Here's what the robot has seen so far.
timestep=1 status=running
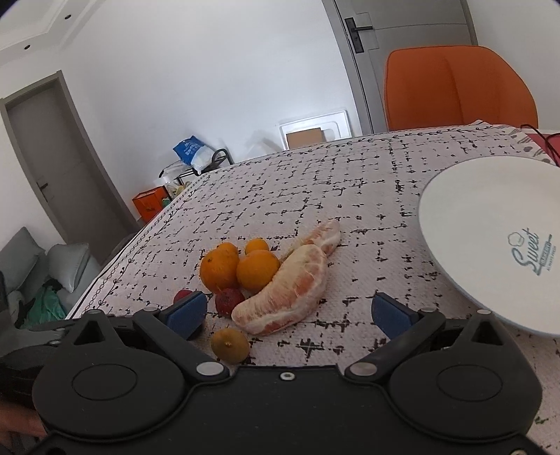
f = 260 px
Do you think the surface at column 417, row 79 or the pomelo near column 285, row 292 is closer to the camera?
The pomelo near column 285, row 292

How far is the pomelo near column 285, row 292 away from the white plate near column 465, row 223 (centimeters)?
15.9 centimeters

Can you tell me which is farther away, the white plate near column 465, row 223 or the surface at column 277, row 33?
The surface at column 277, row 33

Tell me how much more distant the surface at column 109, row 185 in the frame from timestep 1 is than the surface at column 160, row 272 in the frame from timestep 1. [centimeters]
197.2 centimeters

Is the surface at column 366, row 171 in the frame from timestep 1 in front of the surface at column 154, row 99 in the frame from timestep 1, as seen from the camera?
Yes

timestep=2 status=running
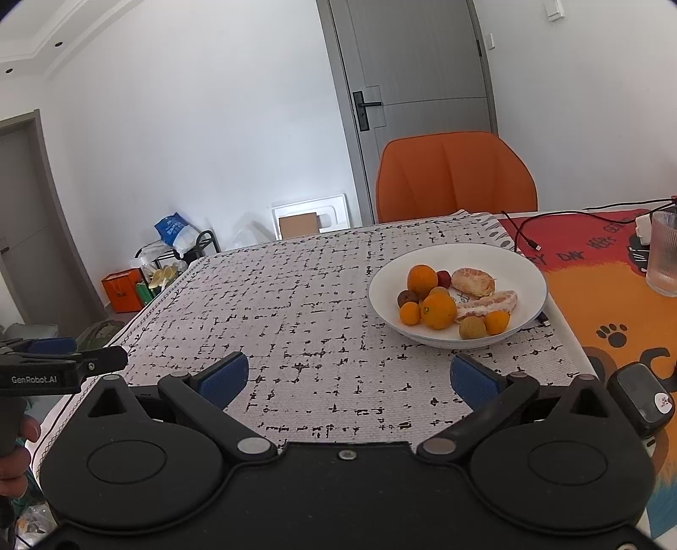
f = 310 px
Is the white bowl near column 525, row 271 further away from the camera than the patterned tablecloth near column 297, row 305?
No

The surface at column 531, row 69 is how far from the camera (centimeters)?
93.4 centimeters

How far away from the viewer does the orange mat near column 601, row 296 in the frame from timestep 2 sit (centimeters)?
31.1 centimeters

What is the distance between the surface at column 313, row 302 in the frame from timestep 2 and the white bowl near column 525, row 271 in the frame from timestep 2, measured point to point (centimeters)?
27.9 centimeters

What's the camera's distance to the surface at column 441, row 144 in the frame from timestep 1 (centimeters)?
31.7 centimeters

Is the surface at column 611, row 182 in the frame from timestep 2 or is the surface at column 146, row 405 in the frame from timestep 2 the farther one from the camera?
The surface at column 611, row 182 in the frame from timestep 2

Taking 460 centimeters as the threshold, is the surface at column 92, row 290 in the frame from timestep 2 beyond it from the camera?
No

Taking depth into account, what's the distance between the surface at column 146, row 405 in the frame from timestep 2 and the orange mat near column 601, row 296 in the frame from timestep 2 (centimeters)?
45.4 centimeters

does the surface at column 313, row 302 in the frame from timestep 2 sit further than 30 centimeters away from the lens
Yes

